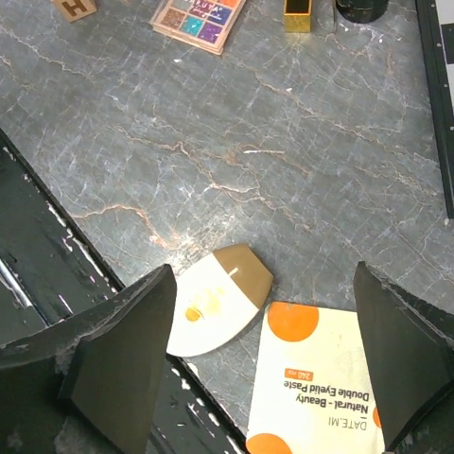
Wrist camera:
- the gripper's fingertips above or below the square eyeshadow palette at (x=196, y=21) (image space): below
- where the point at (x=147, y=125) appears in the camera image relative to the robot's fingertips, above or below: above
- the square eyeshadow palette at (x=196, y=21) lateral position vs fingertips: 6 centimeters left
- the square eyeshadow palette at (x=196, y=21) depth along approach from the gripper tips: 29 centimeters
